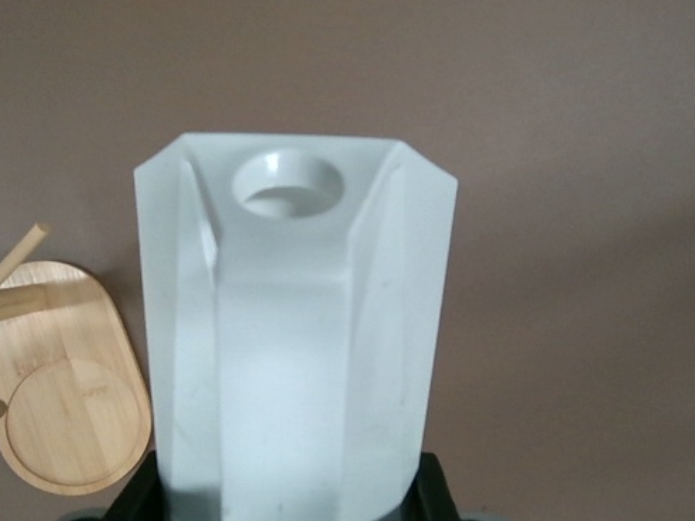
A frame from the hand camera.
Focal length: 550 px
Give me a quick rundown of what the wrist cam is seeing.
A large white angular plastic-looking piece with a round recess near its top fills the middle of the view, with black parts poking out on both sides at the bottom. At the left edge there's a light wooden board with a round groove and wooden rods over it. The background is a plain brown surface.

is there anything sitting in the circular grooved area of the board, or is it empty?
The visible part of the circular area looks empty.

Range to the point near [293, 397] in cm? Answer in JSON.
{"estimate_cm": 10.2}

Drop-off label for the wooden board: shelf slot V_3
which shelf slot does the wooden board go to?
The wooden board goes to shelf slot V_3.

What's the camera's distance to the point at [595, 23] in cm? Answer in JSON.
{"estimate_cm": 60.1}

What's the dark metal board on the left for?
The board on the left isn't dark metal, it looks like light-coloured wood.

